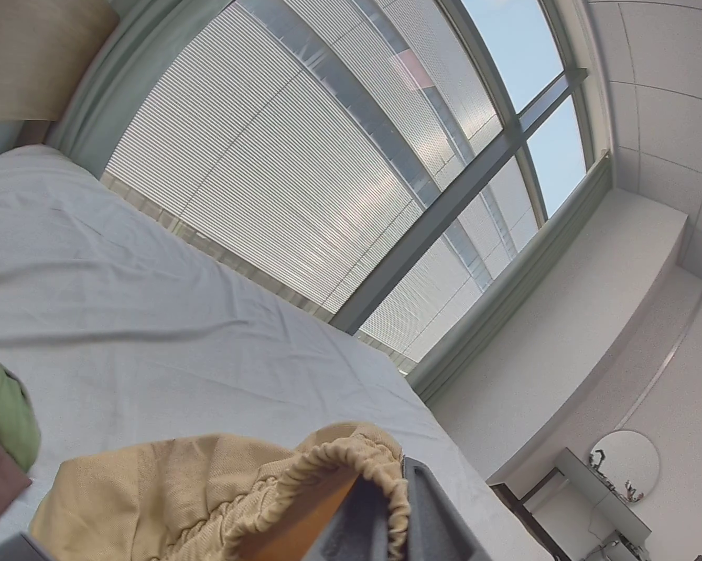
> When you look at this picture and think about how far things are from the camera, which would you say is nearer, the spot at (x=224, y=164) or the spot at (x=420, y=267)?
The spot at (x=224, y=164).
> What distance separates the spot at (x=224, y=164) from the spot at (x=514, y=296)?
6.7 ft.
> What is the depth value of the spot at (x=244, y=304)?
2.9 ft.
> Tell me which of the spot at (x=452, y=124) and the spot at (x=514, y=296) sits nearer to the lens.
The spot at (x=452, y=124).
